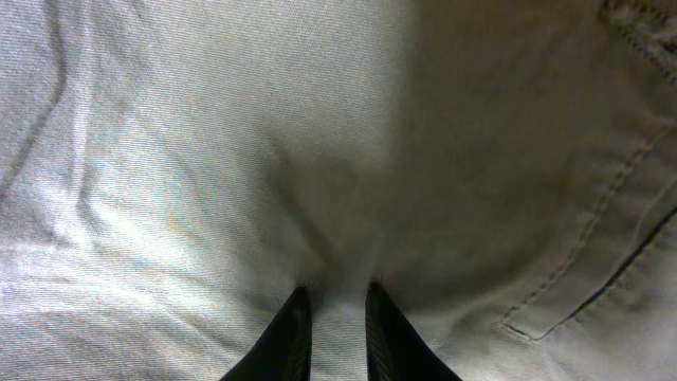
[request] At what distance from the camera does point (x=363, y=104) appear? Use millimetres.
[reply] Approximately 85 millimetres.
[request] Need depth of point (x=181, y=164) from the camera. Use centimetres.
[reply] About 8.6 centimetres from the camera.
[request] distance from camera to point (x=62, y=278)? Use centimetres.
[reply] Roughly 9.1 centimetres.
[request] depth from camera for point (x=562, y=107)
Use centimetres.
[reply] Roughly 9.0 centimetres.
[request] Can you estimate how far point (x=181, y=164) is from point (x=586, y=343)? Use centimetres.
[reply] Somewhere around 13.2 centimetres.
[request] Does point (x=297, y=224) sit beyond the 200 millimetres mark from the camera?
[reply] no
